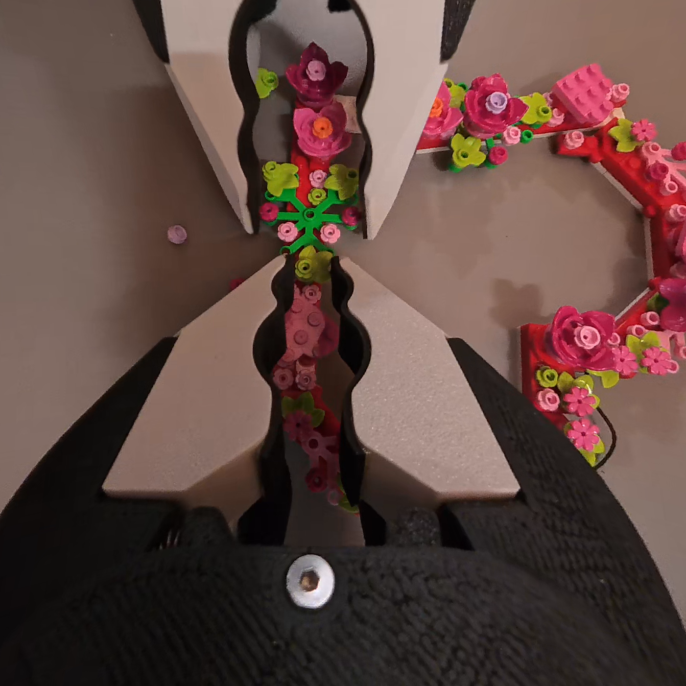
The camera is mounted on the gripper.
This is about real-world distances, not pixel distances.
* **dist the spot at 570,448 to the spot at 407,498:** 1.2 in
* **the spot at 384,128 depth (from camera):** 4.7 in
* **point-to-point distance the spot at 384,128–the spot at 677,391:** 6.1 in
